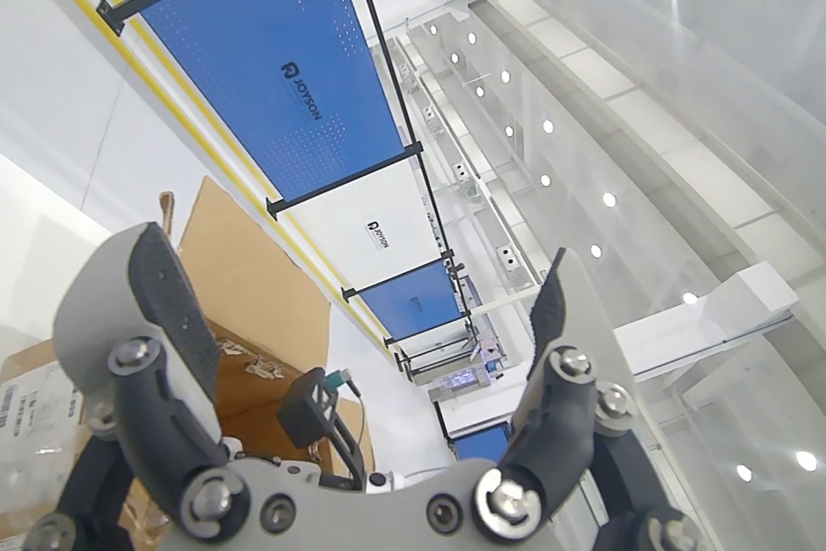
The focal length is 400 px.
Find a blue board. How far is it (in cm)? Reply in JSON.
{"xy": [267, 35], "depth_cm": 197.5}
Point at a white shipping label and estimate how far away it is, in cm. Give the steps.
Position in the image: (31, 436)
Opposite edges: (15, 509), (50, 363)
Span in pixels = √((50 − 15)² + (509 − 363)²) = 150 px
True span ≈ 9.6 cm
Depth = focal length × true span / span in pixels = 400 × 9.6 / 150 = 25.6 cm
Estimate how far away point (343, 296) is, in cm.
372.0
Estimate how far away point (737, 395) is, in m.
5.49
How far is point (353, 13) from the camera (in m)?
1.95
